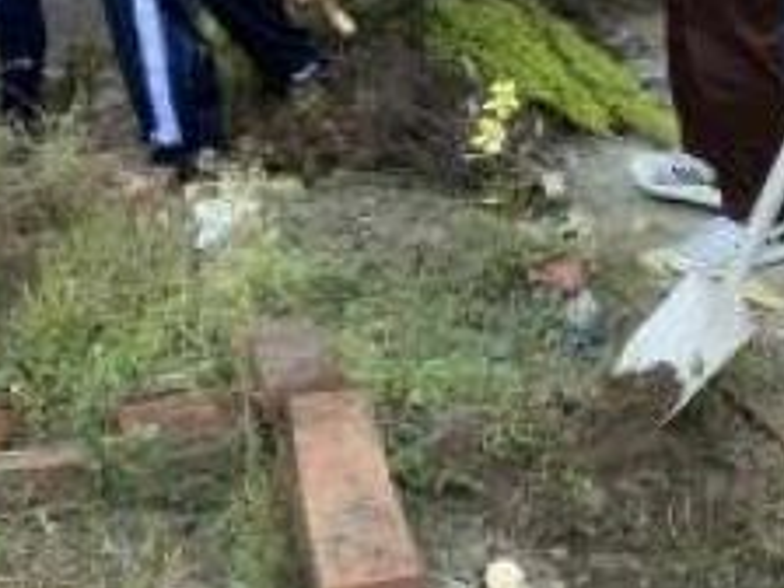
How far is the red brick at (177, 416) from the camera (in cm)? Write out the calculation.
Edge pixels: (116, 412), (238, 412)
Actual size: about 19.1 cm
Apparent size = 238 - 116 = 122 px
Focal length: about 1900 px
Distance = focal length * actual size / apparent size = 1900 * 19.1 / 122 = 297.5 cm
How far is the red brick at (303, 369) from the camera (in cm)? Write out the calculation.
Edge pixels: (250, 366), (344, 367)
Actual size: about 14.5 cm
Apparent size = sqrt((344 - 250)^2 + (367 - 366)^2) = 94 px
Distance = focal length * actual size / apparent size = 1900 * 14.5 / 94 = 293.1 cm
